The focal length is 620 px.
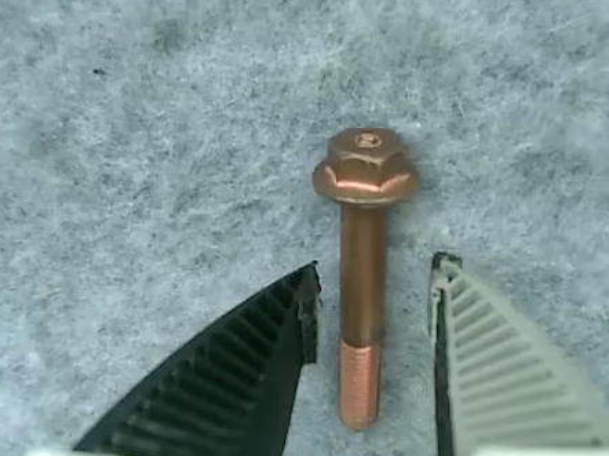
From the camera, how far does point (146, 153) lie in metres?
0.131

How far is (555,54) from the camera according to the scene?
0.368 ft

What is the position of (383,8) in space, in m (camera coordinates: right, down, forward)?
(0.015, -0.040, 0.112)

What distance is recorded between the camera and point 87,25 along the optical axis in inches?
4.71

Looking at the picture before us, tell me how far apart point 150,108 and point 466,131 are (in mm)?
63

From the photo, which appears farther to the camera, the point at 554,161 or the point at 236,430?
the point at 554,161

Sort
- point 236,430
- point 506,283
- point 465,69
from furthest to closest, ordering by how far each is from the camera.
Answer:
point 506,283
point 465,69
point 236,430

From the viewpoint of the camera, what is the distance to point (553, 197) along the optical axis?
0.125 meters

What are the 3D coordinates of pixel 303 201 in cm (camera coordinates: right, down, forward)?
(0.0, -0.6, 13.2)

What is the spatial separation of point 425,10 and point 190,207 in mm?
63

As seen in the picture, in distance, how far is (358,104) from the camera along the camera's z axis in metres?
0.121

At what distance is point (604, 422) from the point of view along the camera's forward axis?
82mm

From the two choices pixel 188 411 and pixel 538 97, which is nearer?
pixel 188 411

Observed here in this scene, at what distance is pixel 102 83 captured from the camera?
0.125 metres

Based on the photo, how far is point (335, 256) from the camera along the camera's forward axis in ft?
0.451

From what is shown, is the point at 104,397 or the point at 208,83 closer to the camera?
the point at 208,83

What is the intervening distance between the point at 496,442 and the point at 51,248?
0.106 meters

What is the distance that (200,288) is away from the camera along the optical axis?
0.145 metres

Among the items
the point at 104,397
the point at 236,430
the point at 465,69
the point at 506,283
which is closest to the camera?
the point at 236,430

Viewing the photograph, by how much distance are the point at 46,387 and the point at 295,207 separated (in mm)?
83

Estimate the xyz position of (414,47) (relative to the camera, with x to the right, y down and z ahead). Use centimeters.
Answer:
(2.1, -3.4, 11.5)

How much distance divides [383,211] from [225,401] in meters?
0.050

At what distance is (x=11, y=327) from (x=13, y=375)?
15 millimetres
